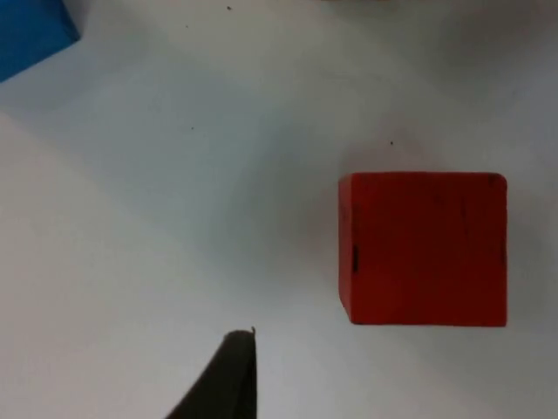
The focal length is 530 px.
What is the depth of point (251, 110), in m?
0.221
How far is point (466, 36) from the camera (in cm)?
21.9
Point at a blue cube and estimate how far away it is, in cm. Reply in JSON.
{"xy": [37, 28], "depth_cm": 19.7}
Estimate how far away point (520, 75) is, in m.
0.219
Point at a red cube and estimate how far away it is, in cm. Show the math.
Pixel: (423, 252)
Edge pixels: (422, 323), (423, 172)
Size in pixels = sqrt((423 - 422)^2 + (323 - 172)^2) = 151 px
True size: about 4.9 cm
Depth = focal length * true size / size in pixels = 530 * 4.9 / 151 = 17.2 cm
